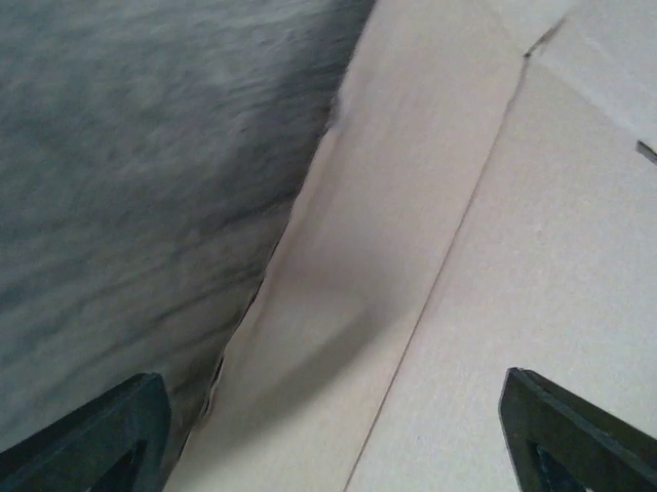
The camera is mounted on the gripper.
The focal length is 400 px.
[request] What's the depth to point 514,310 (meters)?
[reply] 0.146 meters
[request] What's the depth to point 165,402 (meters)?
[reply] 0.096 meters
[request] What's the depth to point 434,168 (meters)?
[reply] 0.132 meters
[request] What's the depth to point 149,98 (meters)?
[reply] 0.105 meters
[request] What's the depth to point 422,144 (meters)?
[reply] 0.130 meters
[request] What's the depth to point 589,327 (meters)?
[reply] 0.158 meters
